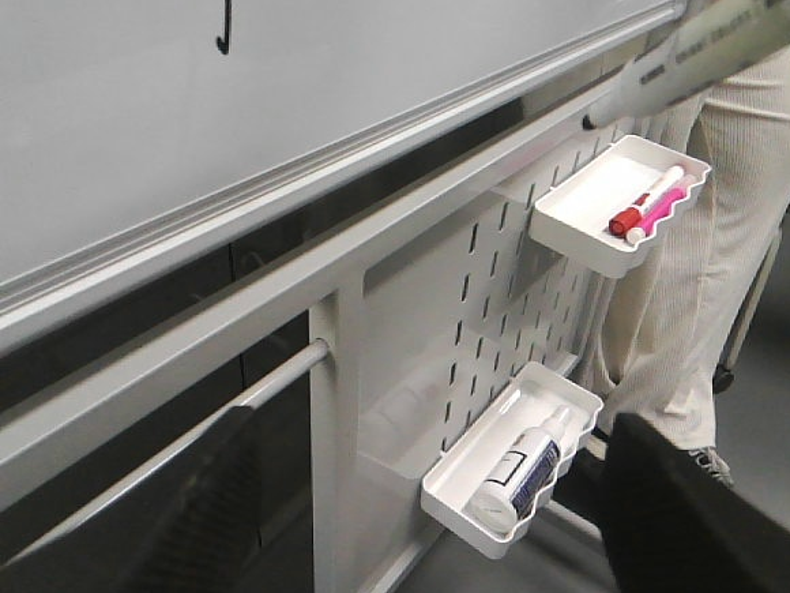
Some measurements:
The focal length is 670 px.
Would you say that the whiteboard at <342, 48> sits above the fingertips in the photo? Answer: yes
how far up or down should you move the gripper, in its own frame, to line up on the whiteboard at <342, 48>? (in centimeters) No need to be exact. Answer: 6 up
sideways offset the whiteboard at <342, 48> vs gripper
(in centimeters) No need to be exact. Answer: 3 to the left
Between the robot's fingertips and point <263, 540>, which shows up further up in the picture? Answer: the robot's fingertips
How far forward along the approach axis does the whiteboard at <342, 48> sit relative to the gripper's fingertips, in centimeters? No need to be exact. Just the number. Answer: 17
